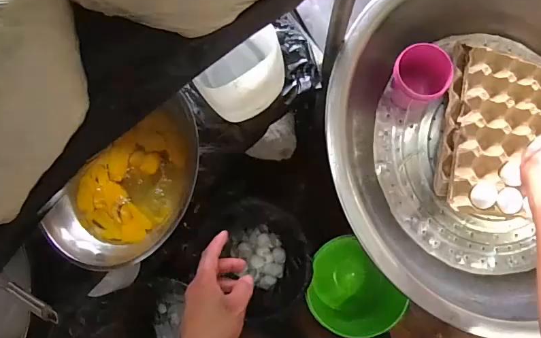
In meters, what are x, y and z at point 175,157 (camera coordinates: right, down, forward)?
(-0.156, -0.022, 0.677)

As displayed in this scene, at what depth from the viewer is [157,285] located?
42.92 inches

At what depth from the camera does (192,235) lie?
1.124 metres

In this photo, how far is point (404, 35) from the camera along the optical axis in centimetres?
70.9

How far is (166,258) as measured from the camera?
3.647 ft

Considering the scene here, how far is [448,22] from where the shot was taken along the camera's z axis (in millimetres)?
754

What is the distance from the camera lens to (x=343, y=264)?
1.349m

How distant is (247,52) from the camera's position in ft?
2.214

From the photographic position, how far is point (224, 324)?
1.426ft

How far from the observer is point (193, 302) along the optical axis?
1.482ft
